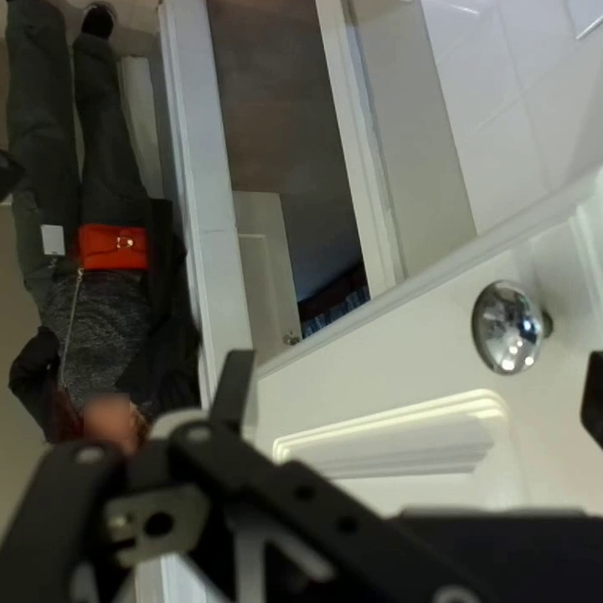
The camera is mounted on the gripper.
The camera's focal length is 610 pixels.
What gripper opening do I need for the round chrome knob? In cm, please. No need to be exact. approximately 3 cm
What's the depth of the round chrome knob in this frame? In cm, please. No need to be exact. approximately 21 cm
